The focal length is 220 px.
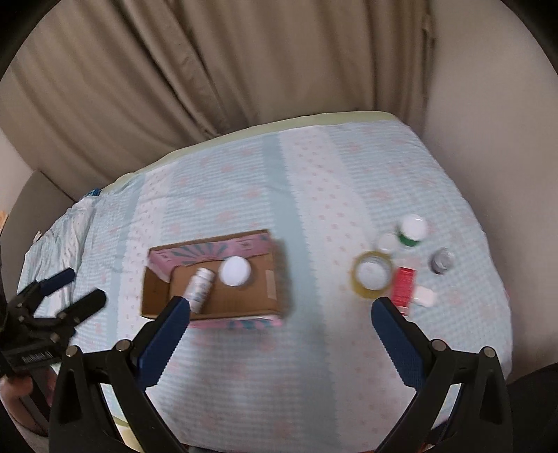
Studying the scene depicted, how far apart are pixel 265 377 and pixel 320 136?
0.712 m

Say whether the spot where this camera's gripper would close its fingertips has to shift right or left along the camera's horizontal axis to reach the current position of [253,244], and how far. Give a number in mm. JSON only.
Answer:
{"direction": "left", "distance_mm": 55}

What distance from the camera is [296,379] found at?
35.0cm

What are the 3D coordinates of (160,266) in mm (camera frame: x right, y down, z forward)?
(-298, 77, 482)

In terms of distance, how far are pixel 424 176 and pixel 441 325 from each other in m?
0.421

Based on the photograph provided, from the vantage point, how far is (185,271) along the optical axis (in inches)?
20.08

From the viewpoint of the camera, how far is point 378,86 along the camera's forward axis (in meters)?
0.667

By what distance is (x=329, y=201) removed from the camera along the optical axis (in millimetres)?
537

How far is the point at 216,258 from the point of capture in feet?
1.627

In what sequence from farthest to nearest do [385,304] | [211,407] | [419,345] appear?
[211,407], [385,304], [419,345]

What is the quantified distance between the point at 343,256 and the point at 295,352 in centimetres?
23.0

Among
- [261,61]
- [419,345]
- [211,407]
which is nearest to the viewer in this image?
[419,345]

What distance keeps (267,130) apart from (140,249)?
621 millimetres

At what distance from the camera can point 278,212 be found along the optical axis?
21.69 inches

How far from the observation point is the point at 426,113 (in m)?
0.651

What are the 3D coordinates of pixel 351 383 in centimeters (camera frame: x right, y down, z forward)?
(14.1, 28.6, 32.4)

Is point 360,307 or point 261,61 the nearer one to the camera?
point 360,307

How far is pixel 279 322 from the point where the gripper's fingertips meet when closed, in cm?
31.2

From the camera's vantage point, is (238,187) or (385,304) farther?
(238,187)

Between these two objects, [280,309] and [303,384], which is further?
[280,309]

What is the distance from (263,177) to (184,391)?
24.24 inches

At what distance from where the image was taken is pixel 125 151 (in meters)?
0.783

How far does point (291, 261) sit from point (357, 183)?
0.283 meters

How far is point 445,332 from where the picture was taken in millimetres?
317

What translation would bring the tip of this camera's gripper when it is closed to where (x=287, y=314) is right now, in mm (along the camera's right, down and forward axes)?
(18, 127, 294)

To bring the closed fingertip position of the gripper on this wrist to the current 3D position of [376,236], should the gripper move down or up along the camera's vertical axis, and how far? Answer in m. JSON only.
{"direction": "up", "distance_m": 0.034}

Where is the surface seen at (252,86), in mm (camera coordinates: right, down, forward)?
(-101, -578, 677)
